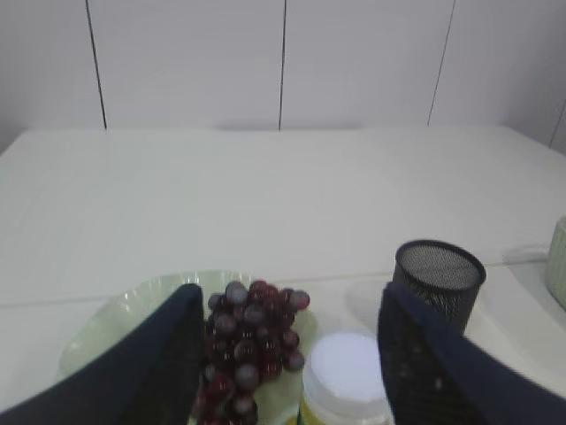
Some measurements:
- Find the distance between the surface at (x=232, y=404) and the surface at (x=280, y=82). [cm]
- Around 79.4 centimetres.
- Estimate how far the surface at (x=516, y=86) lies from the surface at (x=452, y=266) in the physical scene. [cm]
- Around 87.1 centimetres.
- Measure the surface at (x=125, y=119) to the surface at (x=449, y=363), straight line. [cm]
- Around 100.3 centimetres.
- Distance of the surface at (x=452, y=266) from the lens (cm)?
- Around 45.1 centimetres.
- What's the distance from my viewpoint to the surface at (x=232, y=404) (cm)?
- Around 33.0 centimetres.
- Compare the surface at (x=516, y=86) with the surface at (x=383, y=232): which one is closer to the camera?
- The surface at (x=383, y=232).
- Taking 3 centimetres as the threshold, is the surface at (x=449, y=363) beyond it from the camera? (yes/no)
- Yes.
